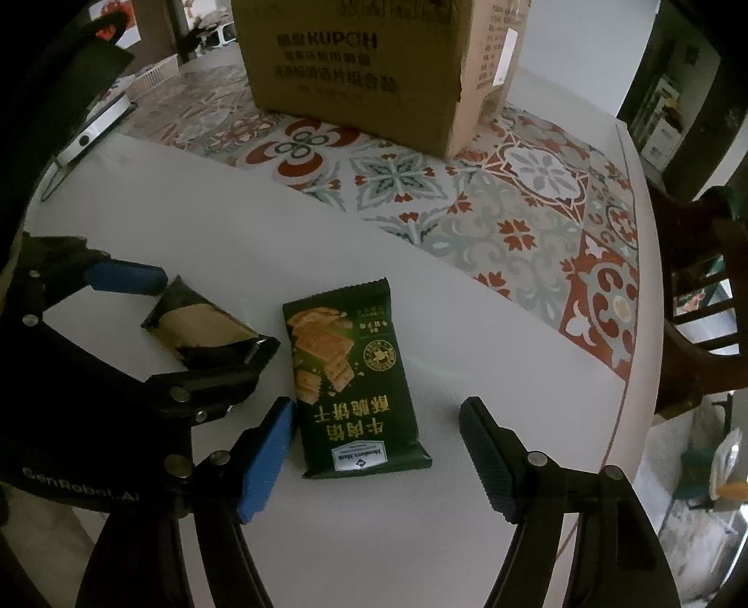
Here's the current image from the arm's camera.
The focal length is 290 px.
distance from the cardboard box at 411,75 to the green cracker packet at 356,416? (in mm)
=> 199
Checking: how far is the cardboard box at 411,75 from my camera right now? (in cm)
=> 13.4
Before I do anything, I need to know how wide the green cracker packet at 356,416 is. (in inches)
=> 1.8
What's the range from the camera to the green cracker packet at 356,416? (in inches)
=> 4.3
